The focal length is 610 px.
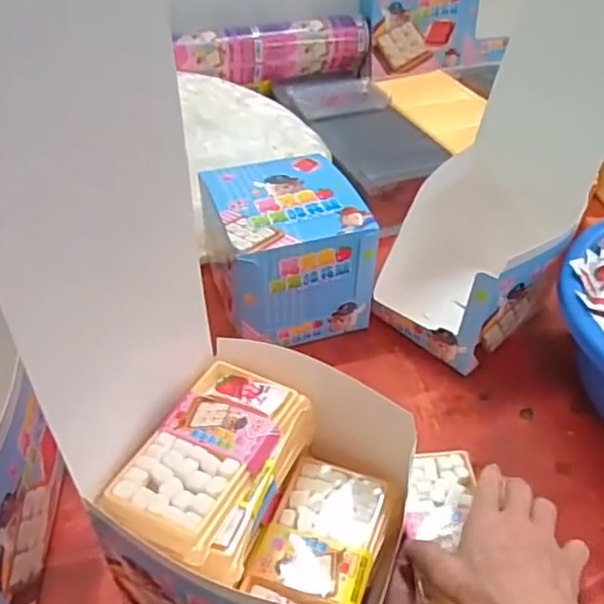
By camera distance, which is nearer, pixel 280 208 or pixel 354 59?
pixel 280 208

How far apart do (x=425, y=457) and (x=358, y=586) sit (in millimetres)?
167

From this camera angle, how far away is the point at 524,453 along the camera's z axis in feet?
1.79

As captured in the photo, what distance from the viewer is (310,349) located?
643mm

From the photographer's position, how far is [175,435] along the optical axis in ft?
1.30

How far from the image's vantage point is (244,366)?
1.476ft

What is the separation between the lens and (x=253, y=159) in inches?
29.11

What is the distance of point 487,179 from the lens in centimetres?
70.1

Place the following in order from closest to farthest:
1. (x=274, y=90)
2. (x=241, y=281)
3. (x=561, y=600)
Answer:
1. (x=561, y=600)
2. (x=241, y=281)
3. (x=274, y=90)

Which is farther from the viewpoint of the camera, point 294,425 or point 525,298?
point 525,298

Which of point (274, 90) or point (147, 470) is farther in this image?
point (274, 90)

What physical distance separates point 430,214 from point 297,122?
0.23 meters

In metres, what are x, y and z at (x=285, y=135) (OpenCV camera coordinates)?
(-0.022, -0.217, 0.796)

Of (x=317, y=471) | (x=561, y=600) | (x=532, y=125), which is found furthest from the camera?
(x=532, y=125)

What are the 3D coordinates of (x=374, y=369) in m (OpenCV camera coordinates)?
(0.075, 0.070, 0.630)

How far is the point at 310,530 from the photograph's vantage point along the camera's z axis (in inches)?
16.62

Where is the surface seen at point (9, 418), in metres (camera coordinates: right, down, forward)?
(-0.191, 0.076, 0.399)

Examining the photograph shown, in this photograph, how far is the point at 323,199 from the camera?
0.62 metres

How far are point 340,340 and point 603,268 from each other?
266 mm

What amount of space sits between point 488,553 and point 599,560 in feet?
0.47

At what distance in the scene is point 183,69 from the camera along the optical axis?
918 millimetres

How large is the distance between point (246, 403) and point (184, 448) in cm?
5.4

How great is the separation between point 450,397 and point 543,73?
0.35 meters
